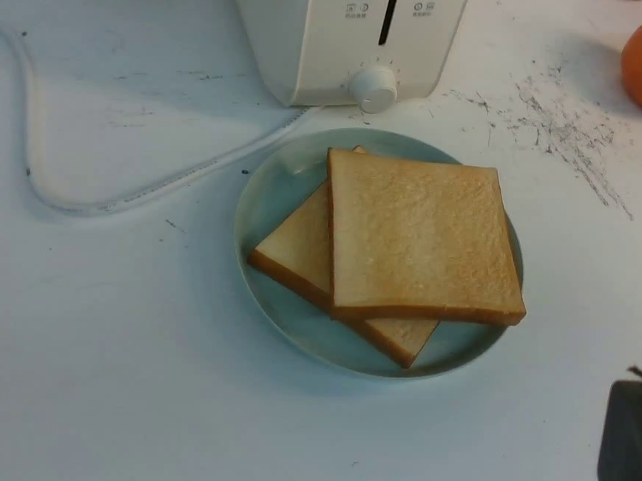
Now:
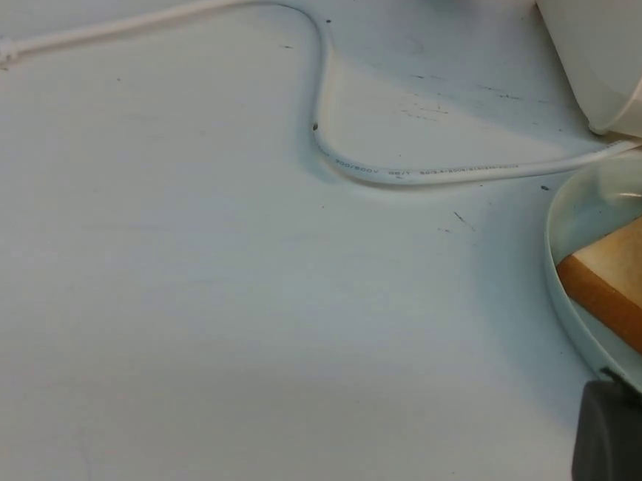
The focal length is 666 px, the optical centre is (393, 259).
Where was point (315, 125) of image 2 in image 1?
[28, 170]
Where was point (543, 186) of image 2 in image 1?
[243, 170]
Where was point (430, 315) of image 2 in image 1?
[152, 322]
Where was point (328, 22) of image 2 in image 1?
[24, 35]
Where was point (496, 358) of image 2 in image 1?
[207, 343]
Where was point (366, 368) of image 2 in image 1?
[105, 382]
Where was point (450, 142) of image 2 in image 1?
[157, 148]
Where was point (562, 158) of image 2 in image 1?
[259, 136]
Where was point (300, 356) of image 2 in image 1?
[51, 388]
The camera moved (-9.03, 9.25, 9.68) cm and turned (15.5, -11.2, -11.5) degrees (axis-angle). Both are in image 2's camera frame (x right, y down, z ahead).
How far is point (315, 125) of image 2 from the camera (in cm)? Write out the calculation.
Same point in image 1: (28, 170)
Lens distortion: small
Without the rotation = (28, 170) rotated by (-15.5, 11.2, 11.5) degrees = (191, 298)
Disparity in y = 298 - 125 = 173 px
Pixels from centre = 298 - 259 = 39 px
Depth = (focal length · move down - pixels from centre · move ahead) / disparity = (666 · 9.25 - 39 · 9.68) / 173 = (6160.5 - 377.52) / 173 = 5782.98 / 173 = 33.4 cm
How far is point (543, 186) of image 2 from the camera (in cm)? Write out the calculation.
Same point in image 1: (243, 170)
Lens distortion: small
Without the rotation = (243, 170) rotated by (-15.5, 11.2, 11.5) degrees = (378, 336)
Disparity in x = 378 - 543 = -165 px
Pixels from centre = 378 - 393 = -15 px
Depth = (focal length · move right - pixels from centre · move ahead) / disparity = (666 · (-9.03) - (-15) · 9.68) / (-165) = (-6013.98 - (-145.2)) / (-165) = -5868.78 / (-165) = 35.6 cm
